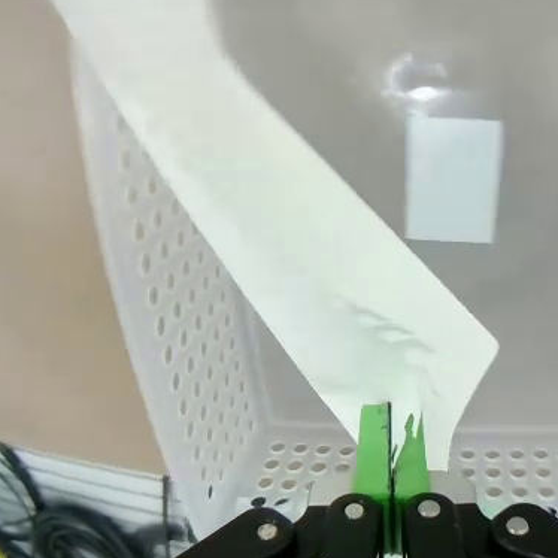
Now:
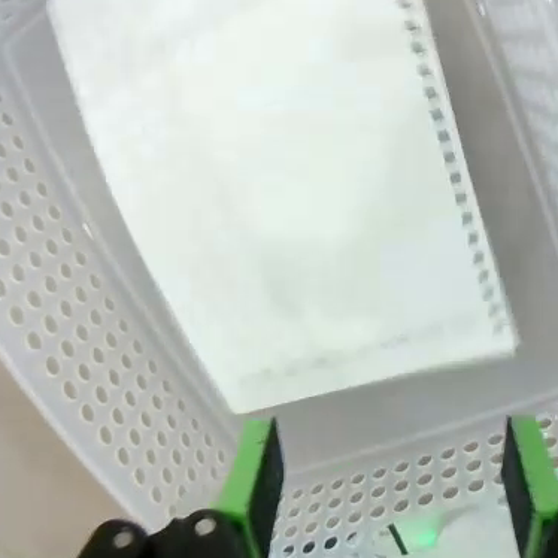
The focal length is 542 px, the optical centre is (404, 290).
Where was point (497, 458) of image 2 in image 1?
[517, 473]
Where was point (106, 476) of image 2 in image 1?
[149, 371]
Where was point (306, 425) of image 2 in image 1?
hidden
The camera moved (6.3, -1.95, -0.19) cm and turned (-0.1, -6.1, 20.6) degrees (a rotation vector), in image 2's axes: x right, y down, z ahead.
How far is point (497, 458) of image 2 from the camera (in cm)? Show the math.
In image 1: (517, 473)
Lens distortion: too large to triangulate
Estimated depth ≈ 23.8 cm
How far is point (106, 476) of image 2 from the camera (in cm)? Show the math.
In image 1: (149, 371)
Lens distortion: too large to triangulate
Estimated depth ≈ 18.3 cm
